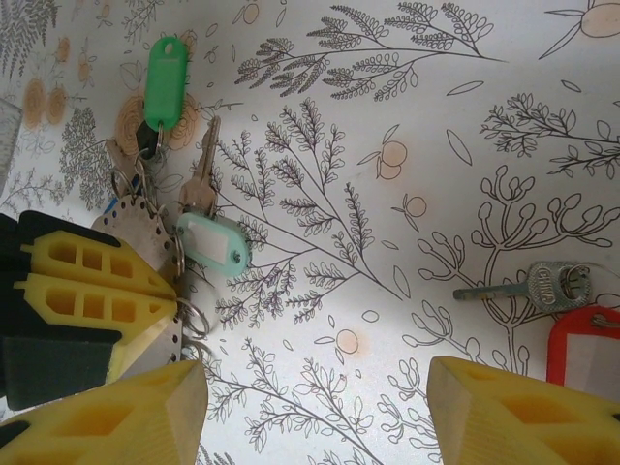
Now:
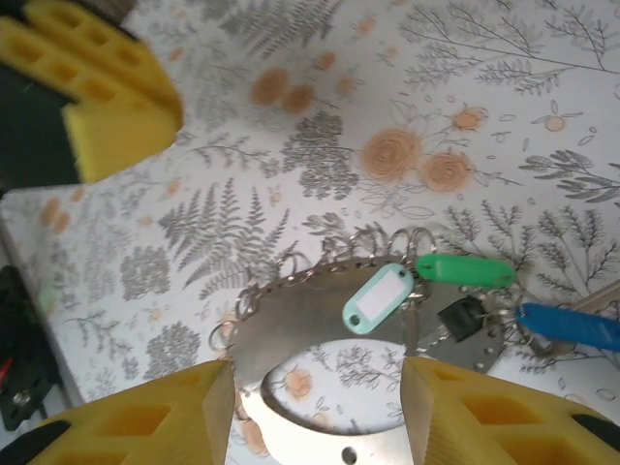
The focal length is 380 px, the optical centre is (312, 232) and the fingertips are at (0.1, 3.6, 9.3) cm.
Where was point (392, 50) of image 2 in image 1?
[107, 6]
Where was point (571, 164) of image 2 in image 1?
[275, 54]
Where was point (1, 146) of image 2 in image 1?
out of view
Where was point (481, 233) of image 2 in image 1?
[224, 179]
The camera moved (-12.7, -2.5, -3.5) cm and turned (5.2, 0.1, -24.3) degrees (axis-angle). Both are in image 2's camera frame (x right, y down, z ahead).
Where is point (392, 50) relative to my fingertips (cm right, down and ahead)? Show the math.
Match in image 1: (107, 6)
Lens distortion: small
Corrected for the turn = (107, 6) rotated by (-5.2, -0.1, 24.3) degrees = (216, -10)
Shift in x = 216 − 392 = -176 px
Pixels from centre = 216 − 312 = -96 px
Depth = (focal length × move right − pixels from centre × move ahead) / shift = (380 × (-12.7) − (-96) × (-3.5)) / (-176) = (-4826 − 336) / (-176) = -5162 / (-176) = 29.3 cm
Right of the camera ≈ 6.3 cm
Down from the camera ≈ -14.2 cm
Offset = (right, down, depth) − fingertips = (6.3, -14.2, 29.3) − (0.1, 3.6, 9.3) = (6.2, -17.8, 20.0) cm
Between the fingers? no
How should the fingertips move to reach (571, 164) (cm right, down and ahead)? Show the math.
Match in image 1: (275, 54)
Lens distortion: small
Corrected for the turn = (275, 54) rotated by (-5.2, -0.1, 24.3) degrees = (342, 94)
Shift in x = 342 − 571 = -229 px
Pixels from centre = 342 − 312 = 30 px
Depth = (focal length × move right − pixels from centre × move ahead) / shift = (380 × (-12.7) − 30 × (-3.5)) / (-229) = (-4826 − (-105)) / (-229) = -4721 / (-229) = 20.6 cm
Right of the camera ≈ 14.2 cm
Down from the camera ≈ -3.7 cm
Offset = (right, down, depth) − fingertips = (14.2, -3.7, 20.6) − (0.1, 3.6, 9.3) = (14.1, -7.3, 11.3) cm
Between the fingers? no
